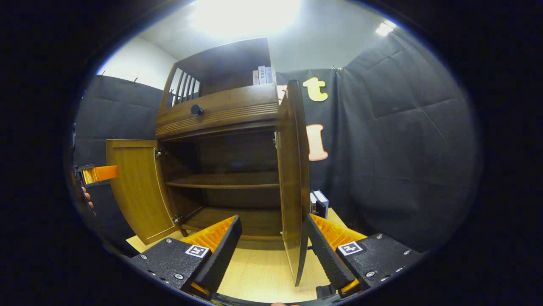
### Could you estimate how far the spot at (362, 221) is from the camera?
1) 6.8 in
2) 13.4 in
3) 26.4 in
3)

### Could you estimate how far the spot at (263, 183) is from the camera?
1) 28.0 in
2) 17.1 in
2)

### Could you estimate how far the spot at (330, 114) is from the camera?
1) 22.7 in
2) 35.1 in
2)

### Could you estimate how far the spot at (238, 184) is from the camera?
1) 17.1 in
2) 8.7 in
1)

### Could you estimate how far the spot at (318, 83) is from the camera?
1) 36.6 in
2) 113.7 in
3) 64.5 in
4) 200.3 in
1)

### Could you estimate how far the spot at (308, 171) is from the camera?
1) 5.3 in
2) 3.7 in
1)

